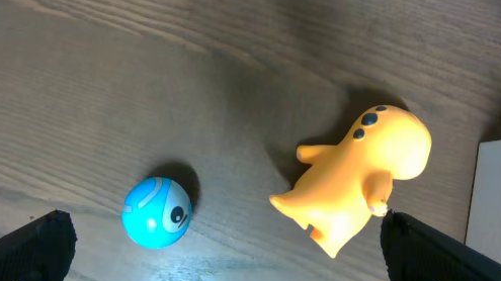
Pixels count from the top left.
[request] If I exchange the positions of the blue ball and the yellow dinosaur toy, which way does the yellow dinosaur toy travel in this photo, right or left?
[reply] left
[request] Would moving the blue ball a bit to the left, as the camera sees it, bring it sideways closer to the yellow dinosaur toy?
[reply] no
